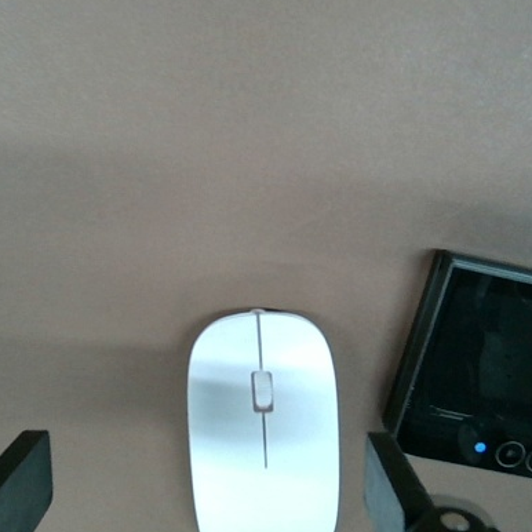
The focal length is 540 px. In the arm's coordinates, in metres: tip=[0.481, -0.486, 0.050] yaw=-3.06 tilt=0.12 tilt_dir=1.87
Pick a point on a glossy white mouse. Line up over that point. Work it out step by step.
Glossy white mouse: at (262, 432)
Going straight down, the gripper lands at: (211, 410)
Offset right in the image: about 0.018 m
Offset up in the image: about -0.008 m
Image right, in the arm's axes = (cos(yaw), sin(yaw)) = (cos(-3.06), sin(-3.06)) = (-0.997, -0.082)
Image up, in the arm's axes = (-sin(yaw), cos(yaw)) = (0.082, -0.997)
Move = offset right * image right + offset up * image up = 0.018 * (-0.997, -0.082) + (-0.008) * (0.082, -0.997) = (-0.019, 0.007) m
Target = tip + move = (0.481, -0.486) + (-0.019, 0.007) = (0.462, -0.479) m
Length of the move = sqrt((-0.019)^2 + 0.007^2) = 0.02025 m
Lined up already (within 0.02 m)? 0.02025 >= 0.02, so no
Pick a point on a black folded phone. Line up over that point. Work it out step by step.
Black folded phone: at (506, 365)
Going straight down, the gripper lands at: (211, 410)
Offset right in the image: about 0.112 m
Offset up in the image: about 0.012 m
Image right, in the arm's axes = (cos(yaw), sin(yaw)) = (cos(-3.06), sin(-3.06)) = (-0.997, -0.082)
Image up, in the arm's axes = (-sin(yaw), cos(yaw)) = (0.082, -0.997)
Move = offset right * image right + offset up * image up = 0.112 * (-0.997, -0.082) + 0.012 * (0.082, -0.997) = (-0.111, -0.021) m
Target = tip + move = (0.481, -0.486) + (-0.111, -0.021) = (0.370, -0.507) m
Length of the move = sqrt((-0.111)^2 + (-0.021)^2) = 0.113 m
Lined up already (within 0.02 m)? 0.113 >= 0.02, so no
